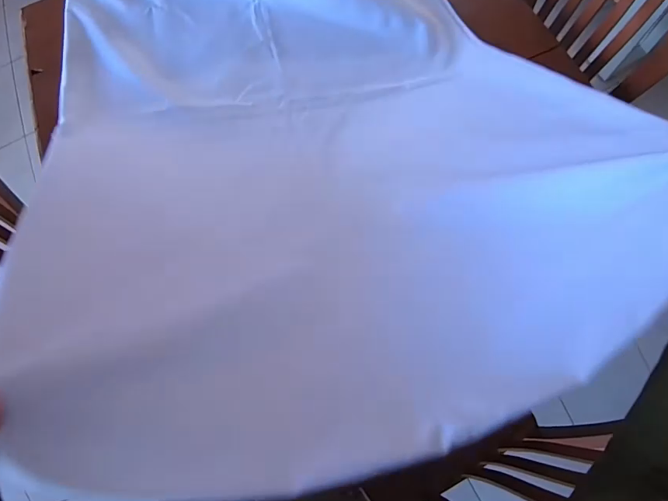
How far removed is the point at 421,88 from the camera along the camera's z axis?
72.4 cm

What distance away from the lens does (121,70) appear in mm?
666

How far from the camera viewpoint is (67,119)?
0.625 metres

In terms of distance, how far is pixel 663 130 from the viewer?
39.9 centimetres

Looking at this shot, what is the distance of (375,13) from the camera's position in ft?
2.507

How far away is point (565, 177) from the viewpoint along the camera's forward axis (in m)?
0.434

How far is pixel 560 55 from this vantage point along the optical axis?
35.25 inches

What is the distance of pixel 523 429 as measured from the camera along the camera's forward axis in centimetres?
90.7

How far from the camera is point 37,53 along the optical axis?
662mm

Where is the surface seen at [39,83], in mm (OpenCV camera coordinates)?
(-489, -266, 654)
